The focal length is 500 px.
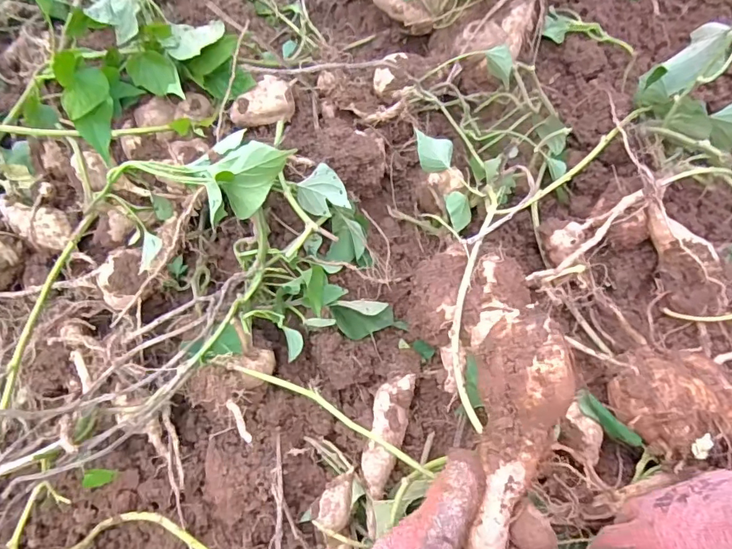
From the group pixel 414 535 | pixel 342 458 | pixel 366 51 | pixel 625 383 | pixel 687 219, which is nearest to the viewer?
pixel 414 535

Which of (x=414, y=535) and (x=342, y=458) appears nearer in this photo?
(x=414, y=535)

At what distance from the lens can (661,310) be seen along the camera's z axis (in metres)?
0.505

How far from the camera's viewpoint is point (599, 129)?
21.40 inches

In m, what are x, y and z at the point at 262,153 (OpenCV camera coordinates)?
(-0.081, -0.095, 0.390)

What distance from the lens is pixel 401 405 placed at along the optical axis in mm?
441

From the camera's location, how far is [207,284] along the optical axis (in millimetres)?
529

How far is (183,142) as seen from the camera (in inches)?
19.89

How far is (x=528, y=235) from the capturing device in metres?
0.567

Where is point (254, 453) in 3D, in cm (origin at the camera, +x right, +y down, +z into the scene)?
(-9.8, 15.7, 43.5)

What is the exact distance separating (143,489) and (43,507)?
96 mm

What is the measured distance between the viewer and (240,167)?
0.401 metres

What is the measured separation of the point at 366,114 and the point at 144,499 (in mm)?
452

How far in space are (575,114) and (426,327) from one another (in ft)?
1.050

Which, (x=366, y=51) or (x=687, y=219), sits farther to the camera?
(x=366, y=51)

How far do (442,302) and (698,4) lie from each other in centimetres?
54.6

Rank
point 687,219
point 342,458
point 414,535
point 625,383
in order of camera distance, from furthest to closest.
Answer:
point 687,219 > point 342,458 > point 625,383 > point 414,535

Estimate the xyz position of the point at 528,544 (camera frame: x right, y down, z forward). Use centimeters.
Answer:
(8.0, 13.2, 24.5)

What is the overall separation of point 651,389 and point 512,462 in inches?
7.91

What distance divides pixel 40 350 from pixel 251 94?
33.7cm

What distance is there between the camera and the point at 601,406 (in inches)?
15.99

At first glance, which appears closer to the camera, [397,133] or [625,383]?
[625,383]

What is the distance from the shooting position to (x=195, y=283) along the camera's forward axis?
0.530 meters
